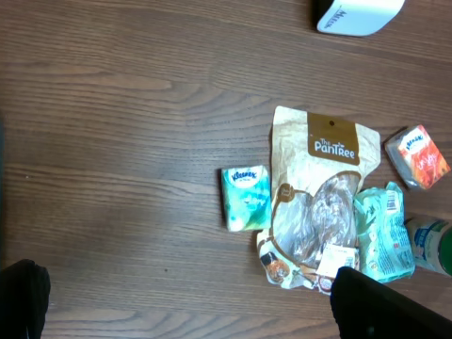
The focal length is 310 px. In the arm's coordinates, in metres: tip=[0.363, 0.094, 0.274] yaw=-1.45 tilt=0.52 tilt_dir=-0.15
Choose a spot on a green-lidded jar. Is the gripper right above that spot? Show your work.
Green-lidded jar: at (447, 244)
Where the gripper would land: (150, 207)
Offset right in the picture: about 0.342 m
Offset up in the picture: about -0.037 m
Picture right, in the arm's axes = (cos(yaw), sin(yaw)) = (cos(-1.45), sin(-1.45)) = (0.121, -0.993)
Picture up, in the arm's axes = (-sin(yaw), cos(yaw)) = (0.993, 0.121)
Move = offset right * picture right + offset up * picture up = 0.342 * (0.121, -0.993) + (-0.037) * (0.993, 0.121) = (0.005, -0.344) m
Goal = tip + move = (0.363, 0.094) + (0.005, -0.344) = (0.368, -0.250) m
Distance to move = sqrt(0.005^2 + (-0.344)^2) = 0.344 m
Lined up (within 0.02 m)? 0.344 >= 0.02, so no
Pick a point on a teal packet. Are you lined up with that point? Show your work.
Teal packet: at (387, 264)
Where the gripper would land: (150, 207)
Offset right in the picture: about 0.299 m
Offset up in the picture: about -0.070 m
Picture right, in the arm's axes = (cos(yaw), sin(yaw)) = (cos(-1.45), sin(-1.45)) = (0.121, -0.993)
Picture up, in the arm's axes = (-sin(yaw), cos(yaw)) = (0.993, 0.121)
Move = offset right * picture right + offset up * picture up = 0.299 * (0.121, -0.993) + (-0.070) * (0.993, 0.121) = (-0.033, -0.305) m
Goal = tip + move = (0.363, 0.094) + (-0.033, -0.305) = (0.330, -0.211) m
Distance to move = sqrt((-0.033)^2 + (-0.305)^2) = 0.307 m
Lined up (within 0.02 m)? 0.307 >= 0.02, so no
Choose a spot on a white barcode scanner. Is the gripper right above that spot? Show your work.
White barcode scanner: at (356, 18)
Where the gripper would land: (150, 207)
Offset right in the picture: about 0.250 m
Offset up in the picture: about 0.241 m
Picture right, in the arm's axes = (cos(yaw), sin(yaw)) = (cos(-1.45), sin(-1.45)) = (0.121, -0.993)
Picture up, in the arm's axes = (-sin(yaw), cos(yaw)) = (0.993, 0.121)
Move = offset right * picture right + offset up * picture up = 0.250 * (0.121, -0.993) + 0.241 * (0.993, 0.121) = (0.270, -0.219) m
Goal = tip + move = (0.363, 0.094) + (0.270, -0.219) = (0.633, -0.125) m
Distance to move = sqrt(0.270^2 + (-0.219)^2) = 0.348 m
Lined up (within 0.02 m)? 0.348 >= 0.02, so no
